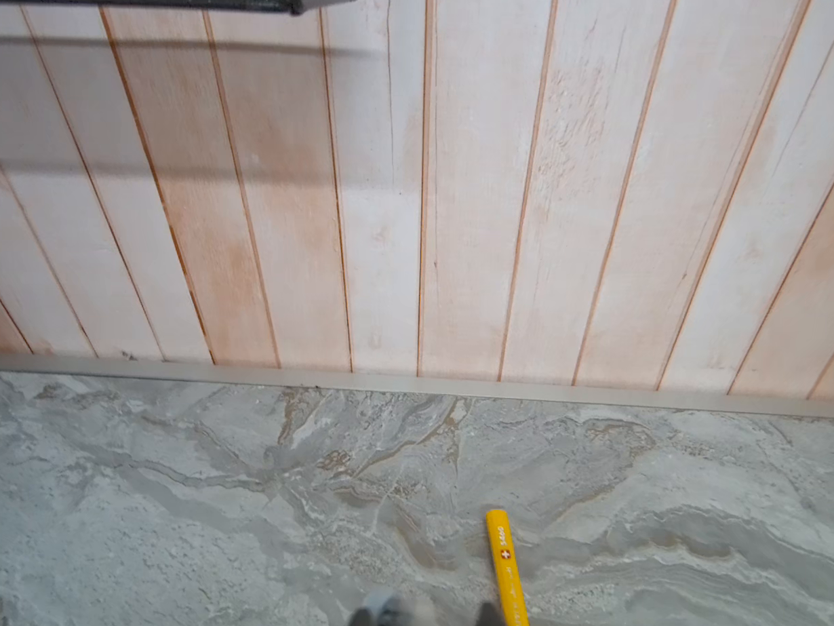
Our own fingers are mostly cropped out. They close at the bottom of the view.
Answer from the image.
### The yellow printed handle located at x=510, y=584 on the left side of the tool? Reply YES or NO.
NO

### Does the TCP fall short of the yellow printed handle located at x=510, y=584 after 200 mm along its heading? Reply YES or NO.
NO

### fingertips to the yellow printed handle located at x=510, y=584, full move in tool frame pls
49 mm to the right / 134 mm down / 117 mm forward

